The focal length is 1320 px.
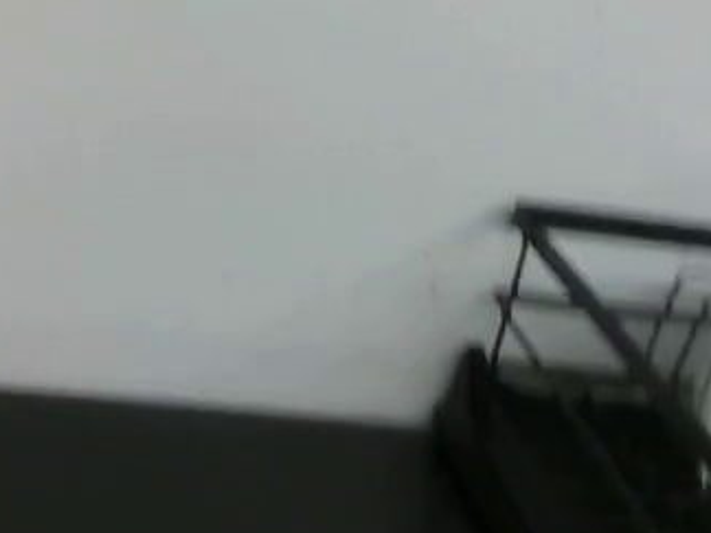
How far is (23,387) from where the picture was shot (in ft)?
2.25

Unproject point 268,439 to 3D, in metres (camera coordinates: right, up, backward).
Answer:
(-0.045, -0.091, -0.694)

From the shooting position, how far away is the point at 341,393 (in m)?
0.75

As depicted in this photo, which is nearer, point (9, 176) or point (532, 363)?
point (9, 176)

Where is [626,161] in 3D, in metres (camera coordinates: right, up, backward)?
(0.144, 0.056, -0.715)

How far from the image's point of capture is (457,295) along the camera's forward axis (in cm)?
73.2

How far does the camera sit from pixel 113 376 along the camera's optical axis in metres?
0.70

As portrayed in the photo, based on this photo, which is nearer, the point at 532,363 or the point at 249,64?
the point at 249,64

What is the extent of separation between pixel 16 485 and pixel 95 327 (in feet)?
0.35

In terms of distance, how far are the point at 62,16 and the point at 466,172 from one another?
22.4 cm

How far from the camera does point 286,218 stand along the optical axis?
68.3 cm

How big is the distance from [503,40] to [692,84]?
0.360 ft

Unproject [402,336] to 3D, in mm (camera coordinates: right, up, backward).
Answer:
(26, -39, -737)

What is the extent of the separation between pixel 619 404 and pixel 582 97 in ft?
0.65

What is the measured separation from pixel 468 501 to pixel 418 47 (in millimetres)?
234

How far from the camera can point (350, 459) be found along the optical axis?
2.289 feet

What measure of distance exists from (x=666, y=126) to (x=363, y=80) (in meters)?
0.17

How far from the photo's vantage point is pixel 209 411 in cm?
70.3

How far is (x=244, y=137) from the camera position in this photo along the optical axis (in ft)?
2.15

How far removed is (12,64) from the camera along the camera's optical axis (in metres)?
0.61
